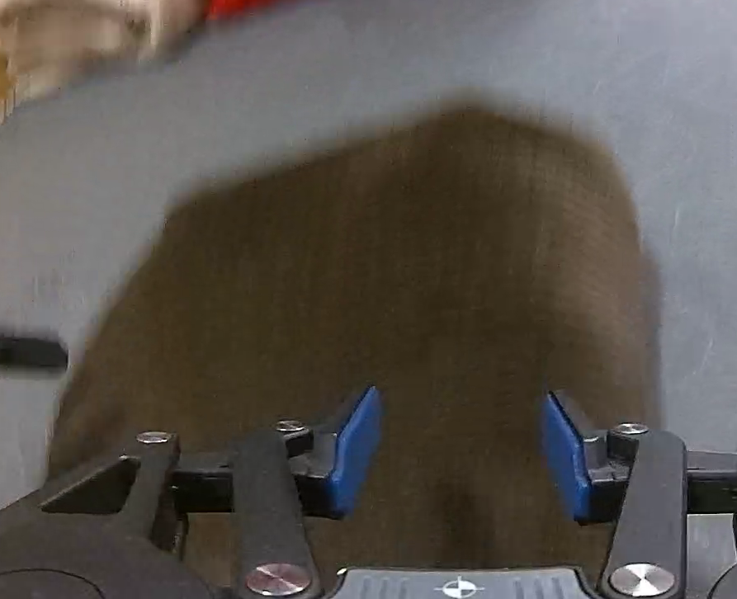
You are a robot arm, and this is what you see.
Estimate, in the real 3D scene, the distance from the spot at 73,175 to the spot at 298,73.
~34.1 cm
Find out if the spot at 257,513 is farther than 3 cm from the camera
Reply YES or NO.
YES
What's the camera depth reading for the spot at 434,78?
~50.4 cm
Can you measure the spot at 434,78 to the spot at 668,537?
~49.2 cm
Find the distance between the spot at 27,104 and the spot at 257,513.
~131.8 cm
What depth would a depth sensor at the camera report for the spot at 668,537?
~6.4 cm
